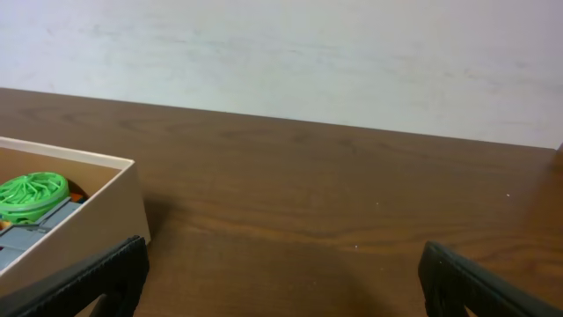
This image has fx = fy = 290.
From the lens, pixel 76,35 is about 56 cm away.
In this image, the depth of pixel 400,130 is roughly 60 cm.
Pixel 400,130 and pixel 128,118 sit about 55 cm from each other.
The depth of pixel 451,90 is 55 cm.
